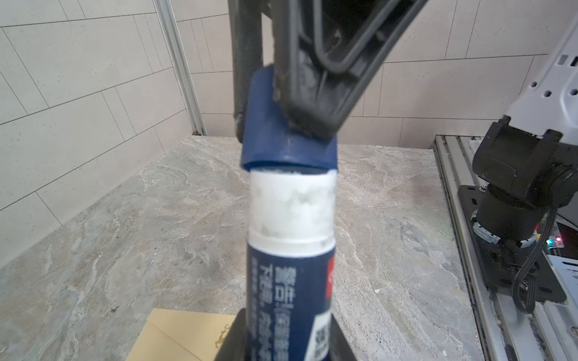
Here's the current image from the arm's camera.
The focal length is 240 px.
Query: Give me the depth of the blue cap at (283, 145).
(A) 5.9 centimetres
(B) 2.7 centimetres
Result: (A)
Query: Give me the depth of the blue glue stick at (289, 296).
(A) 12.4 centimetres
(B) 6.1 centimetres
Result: (B)
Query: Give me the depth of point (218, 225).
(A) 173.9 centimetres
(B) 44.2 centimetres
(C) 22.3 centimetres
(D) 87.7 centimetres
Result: (B)
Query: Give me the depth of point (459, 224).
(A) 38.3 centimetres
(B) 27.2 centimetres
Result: (A)
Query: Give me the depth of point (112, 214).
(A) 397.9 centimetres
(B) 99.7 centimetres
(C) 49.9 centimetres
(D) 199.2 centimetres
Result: (C)
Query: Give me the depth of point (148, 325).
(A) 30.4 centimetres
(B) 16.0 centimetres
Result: (A)
